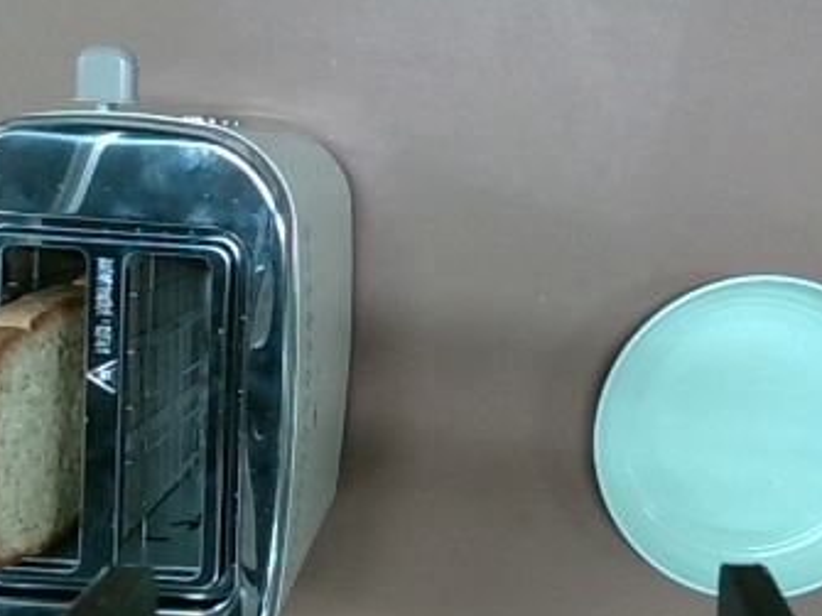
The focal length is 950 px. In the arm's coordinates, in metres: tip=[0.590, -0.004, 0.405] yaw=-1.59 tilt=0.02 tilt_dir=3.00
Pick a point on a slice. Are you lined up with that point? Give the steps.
Slice: pixel (6, 408)
Going straight down, the gripper lands at: (486, 251)
Error right in the picture ≈ -0.184 m
Error up in the picture ≈ -0.029 m
Picture right, in the arm's axes = (cos(yaw), sin(yaw)) = (cos(-1.59), sin(-1.59)) = (-0.019, -1.000)
Picture up, in the arm's axes = (-sin(yaw), cos(yaw)) = (1.000, -0.019)
Move = error right × picture right + error up × picture up = -0.184 × (-0.019, -1.000) + (-0.029) × (1.000, -0.019) = (-0.026, 0.185) m
Goal = tip + move = (0.590, -0.004) + (-0.026, 0.185) = (0.564, 0.181) m
Distance to move = √((-0.026)² + 0.185²) = 0.187 m
Lined up (within 0.02 m)? 0.187 ≥ 0.02, so no
